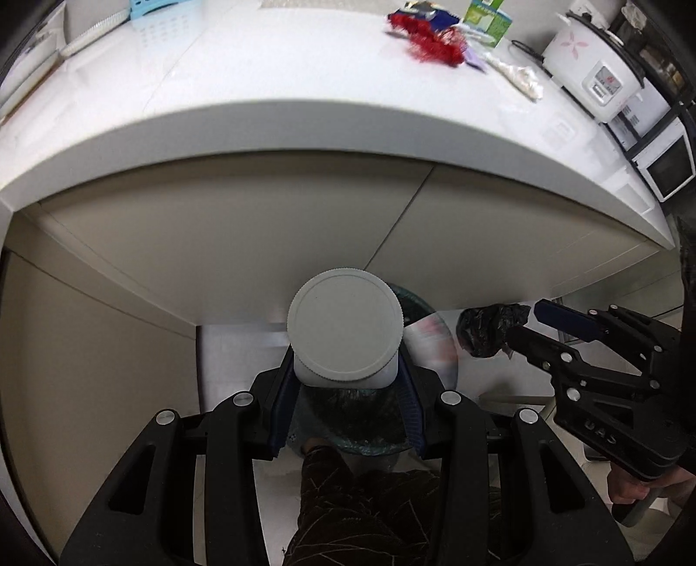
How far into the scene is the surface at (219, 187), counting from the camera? 18.7 cm.
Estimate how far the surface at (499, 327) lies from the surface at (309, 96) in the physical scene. 98.7 cm.
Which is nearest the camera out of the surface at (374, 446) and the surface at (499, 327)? The surface at (374, 446).
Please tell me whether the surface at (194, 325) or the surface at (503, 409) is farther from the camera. The surface at (503, 409).
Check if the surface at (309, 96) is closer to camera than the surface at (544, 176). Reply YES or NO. YES.
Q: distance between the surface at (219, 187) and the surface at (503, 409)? 124.2 cm.
